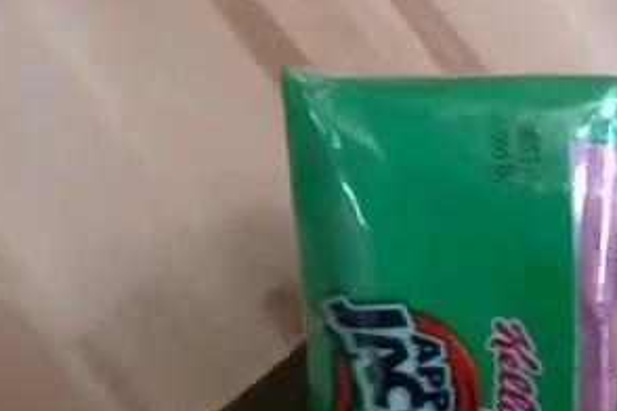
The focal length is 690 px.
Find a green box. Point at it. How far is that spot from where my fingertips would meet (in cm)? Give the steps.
Where the fingertips would meet: at (436, 358), depth ~ 10.9 cm
Green box: at (466, 315), depth ~ 6.9 cm
Ahead = object depth - fingertip depth = 6.9 - 10.9 = -4.0 cm
Right of the fingertips ~ -0.1 cm
Down from the fingertips ~ -1.1 cm
Straight-line distance = sqrt(ahead**2 + right**2 + down**2) = sqrt((-4.0)**2 + (-0.1)**2 + (-1.1)**2) = 4.1 cm
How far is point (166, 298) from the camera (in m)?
0.20
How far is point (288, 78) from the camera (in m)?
0.07
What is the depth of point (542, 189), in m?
0.07
